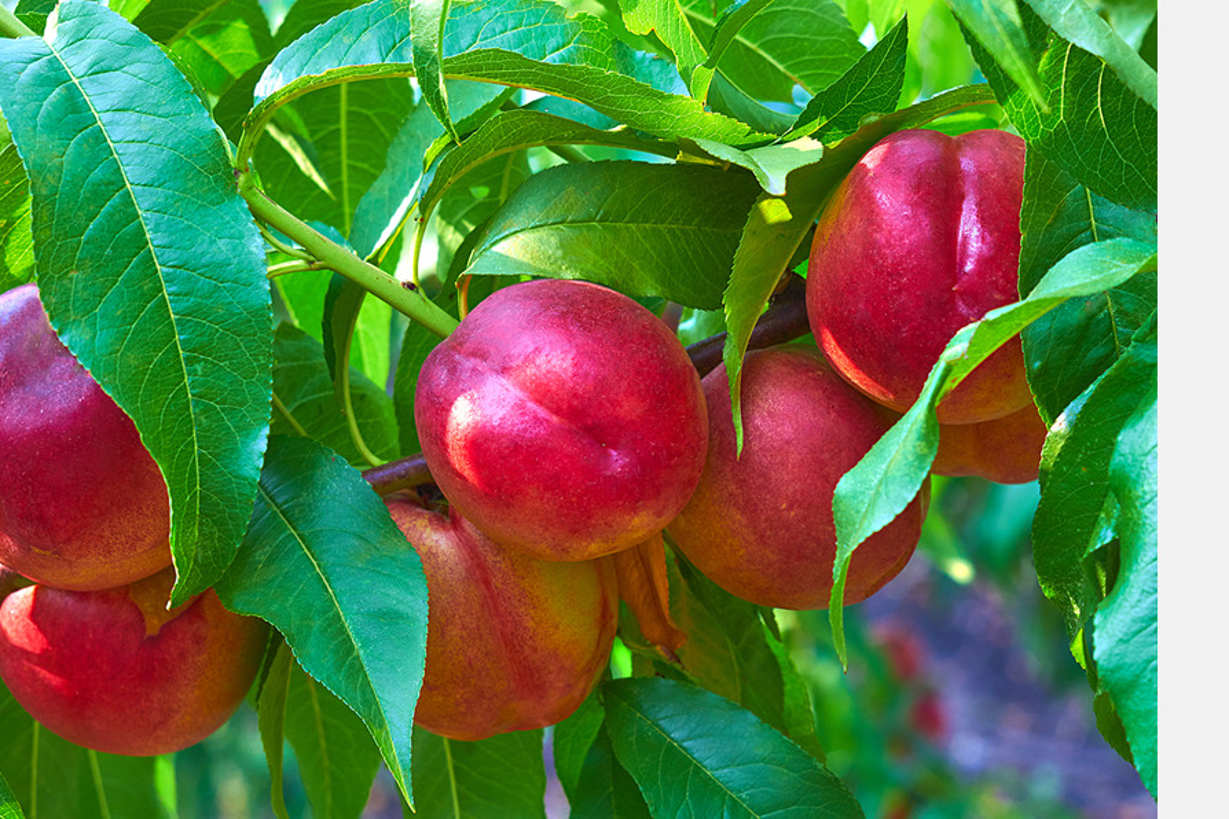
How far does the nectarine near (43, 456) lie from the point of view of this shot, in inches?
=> Looks like 17.1 in.
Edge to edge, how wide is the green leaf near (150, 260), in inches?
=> About 1.8 in across.
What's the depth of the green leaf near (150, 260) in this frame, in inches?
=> 16.0 in.
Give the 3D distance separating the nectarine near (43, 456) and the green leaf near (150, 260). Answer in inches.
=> Best guess: 2.2 in.
